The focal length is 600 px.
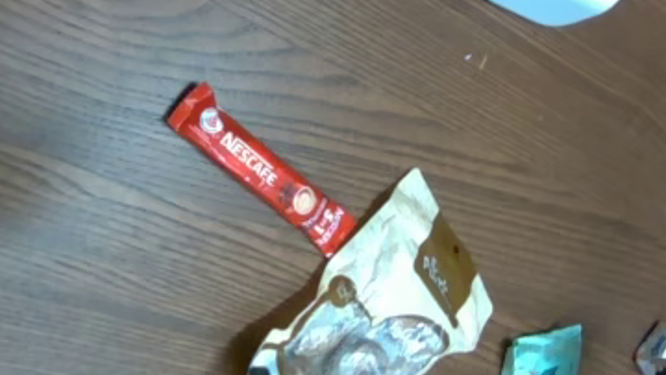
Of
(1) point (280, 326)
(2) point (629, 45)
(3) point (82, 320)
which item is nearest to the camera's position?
(3) point (82, 320)

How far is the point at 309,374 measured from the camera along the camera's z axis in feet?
1.336

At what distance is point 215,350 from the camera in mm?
392

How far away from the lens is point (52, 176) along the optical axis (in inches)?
12.81

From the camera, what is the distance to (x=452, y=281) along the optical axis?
47.2 cm

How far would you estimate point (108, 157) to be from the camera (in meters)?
0.341

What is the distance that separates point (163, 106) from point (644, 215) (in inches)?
19.37

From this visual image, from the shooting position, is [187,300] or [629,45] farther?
[629,45]

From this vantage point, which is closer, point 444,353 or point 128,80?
point 128,80

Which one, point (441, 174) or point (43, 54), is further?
point (441, 174)

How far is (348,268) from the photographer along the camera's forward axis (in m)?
0.426

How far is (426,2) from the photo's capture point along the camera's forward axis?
45.2 cm

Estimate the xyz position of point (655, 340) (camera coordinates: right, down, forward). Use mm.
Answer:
(322, 155, 637)

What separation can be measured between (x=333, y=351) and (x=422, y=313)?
7.4cm

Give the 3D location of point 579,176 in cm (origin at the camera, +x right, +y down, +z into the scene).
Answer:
(21.9, -0.9, 56.5)

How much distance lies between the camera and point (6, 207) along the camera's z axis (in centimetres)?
31.4

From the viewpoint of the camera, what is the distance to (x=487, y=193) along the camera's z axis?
50.6 centimetres

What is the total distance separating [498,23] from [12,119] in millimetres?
365

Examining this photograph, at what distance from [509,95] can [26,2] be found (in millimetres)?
366

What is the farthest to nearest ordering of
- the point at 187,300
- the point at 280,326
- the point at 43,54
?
1. the point at 280,326
2. the point at 187,300
3. the point at 43,54

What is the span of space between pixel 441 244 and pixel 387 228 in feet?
0.183

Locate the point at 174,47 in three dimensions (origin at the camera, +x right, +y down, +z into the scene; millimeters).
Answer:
(-96, -85, 356)

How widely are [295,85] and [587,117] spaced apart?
0.296 metres
